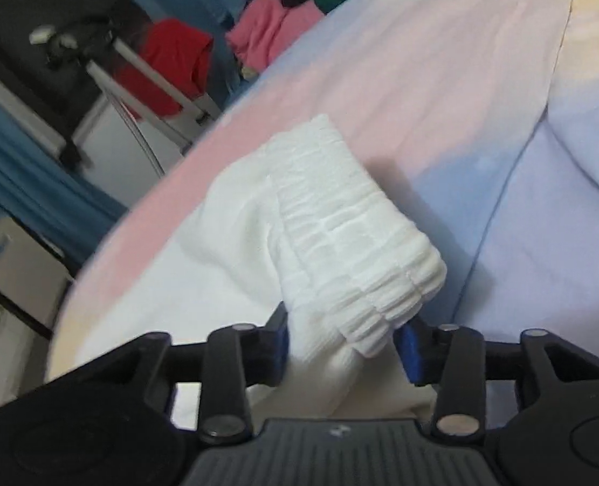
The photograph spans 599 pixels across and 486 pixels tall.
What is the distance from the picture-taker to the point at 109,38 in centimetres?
107.0

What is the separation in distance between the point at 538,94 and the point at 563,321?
14.6cm

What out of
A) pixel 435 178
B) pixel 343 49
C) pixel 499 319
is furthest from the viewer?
pixel 343 49

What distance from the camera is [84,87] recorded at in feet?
4.995

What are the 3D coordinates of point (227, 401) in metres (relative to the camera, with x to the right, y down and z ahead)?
(-0.014, 0.029, 0.069)

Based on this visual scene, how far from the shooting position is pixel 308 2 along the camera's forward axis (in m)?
1.071

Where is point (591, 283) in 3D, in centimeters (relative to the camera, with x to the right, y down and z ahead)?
(11.5, 1.8, 12.9)

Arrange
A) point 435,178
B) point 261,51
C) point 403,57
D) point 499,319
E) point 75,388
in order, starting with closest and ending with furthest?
point 75,388
point 499,319
point 435,178
point 403,57
point 261,51

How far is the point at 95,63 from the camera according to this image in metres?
0.961

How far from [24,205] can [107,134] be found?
0.520 meters

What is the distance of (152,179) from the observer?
1736 mm

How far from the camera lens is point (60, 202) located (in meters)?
1.583

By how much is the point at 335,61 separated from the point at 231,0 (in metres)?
1.192

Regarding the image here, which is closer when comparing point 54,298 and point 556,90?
point 556,90

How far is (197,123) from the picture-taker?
127.3 centimetres

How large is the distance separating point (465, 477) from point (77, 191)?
195.7 cm

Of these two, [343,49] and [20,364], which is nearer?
[343,49]

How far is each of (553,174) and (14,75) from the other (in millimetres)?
2079

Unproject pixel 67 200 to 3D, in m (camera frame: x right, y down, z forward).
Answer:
(-1.051, -0.174, 1.591)

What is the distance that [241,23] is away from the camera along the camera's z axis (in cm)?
121.8

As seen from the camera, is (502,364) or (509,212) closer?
(502,364)

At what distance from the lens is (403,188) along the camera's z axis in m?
0.239

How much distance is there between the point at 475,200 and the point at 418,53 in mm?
180
